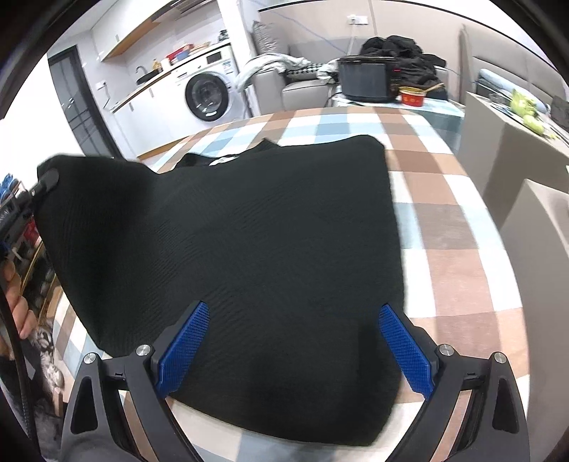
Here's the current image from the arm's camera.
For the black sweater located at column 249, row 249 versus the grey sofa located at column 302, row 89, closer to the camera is the black sweater.
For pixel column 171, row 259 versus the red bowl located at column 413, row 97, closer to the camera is pixel column 171, row 259.
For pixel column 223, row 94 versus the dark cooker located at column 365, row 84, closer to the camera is the dark cooker located at column 365, row 84.
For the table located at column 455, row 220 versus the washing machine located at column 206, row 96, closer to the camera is the table.
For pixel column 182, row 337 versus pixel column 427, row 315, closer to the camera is pixel column 182, row 337.
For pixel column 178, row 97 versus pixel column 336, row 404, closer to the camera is pixel column 336, row 404.
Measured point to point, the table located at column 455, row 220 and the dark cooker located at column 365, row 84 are 80.3cm apart.
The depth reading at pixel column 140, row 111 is 168.5cm.
